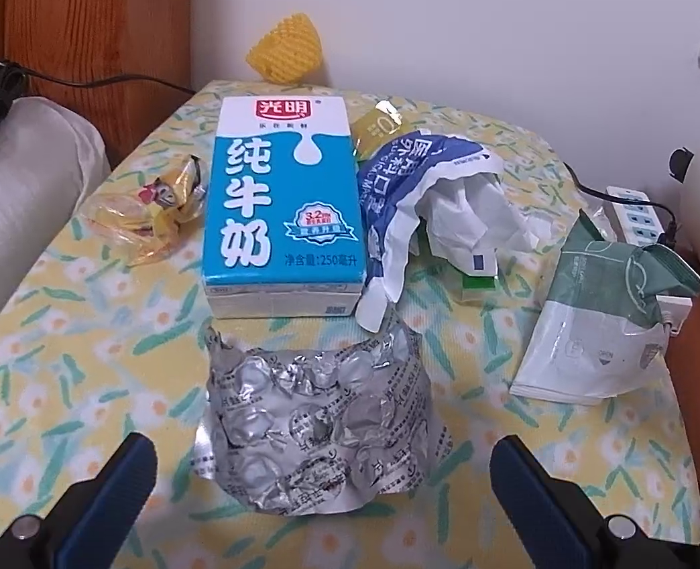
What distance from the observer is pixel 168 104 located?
1.182 ft

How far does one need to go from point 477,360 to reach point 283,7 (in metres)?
0.412

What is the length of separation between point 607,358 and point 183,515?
18.0cm

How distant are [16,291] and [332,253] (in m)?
0.169

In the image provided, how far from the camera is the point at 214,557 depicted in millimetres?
109

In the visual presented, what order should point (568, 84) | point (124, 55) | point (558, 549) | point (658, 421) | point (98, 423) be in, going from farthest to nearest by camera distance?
point (568, 84) > point (124, 55) > point (658, 421) > point (98, 423) > point (558, 549)

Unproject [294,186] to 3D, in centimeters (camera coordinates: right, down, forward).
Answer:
(-2.3, -4.1, 16.9)

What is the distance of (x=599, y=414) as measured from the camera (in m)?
0.176

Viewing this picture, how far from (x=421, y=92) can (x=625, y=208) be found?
0.266m

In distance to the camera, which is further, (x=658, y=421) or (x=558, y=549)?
(x=658, y=421)

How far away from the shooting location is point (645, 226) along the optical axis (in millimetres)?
358

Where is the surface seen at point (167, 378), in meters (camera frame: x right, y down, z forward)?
(-0.074, 0.037, 0.154)

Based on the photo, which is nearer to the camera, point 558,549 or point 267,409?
point 558,549

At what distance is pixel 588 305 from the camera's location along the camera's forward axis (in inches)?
6.56

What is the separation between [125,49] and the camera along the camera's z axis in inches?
10.36

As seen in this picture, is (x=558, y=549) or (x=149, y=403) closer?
(x=558, y=549)

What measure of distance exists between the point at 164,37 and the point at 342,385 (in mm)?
376

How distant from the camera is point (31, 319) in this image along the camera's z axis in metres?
0.158

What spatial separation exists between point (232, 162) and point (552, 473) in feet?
0.637

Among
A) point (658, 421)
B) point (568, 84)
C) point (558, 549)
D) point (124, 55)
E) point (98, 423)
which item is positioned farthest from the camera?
point (568, 84)

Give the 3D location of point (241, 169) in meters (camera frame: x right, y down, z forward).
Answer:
(-0.046, -0.050, 0.170)

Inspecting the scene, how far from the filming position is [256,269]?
15.2cm

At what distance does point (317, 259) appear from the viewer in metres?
0.157
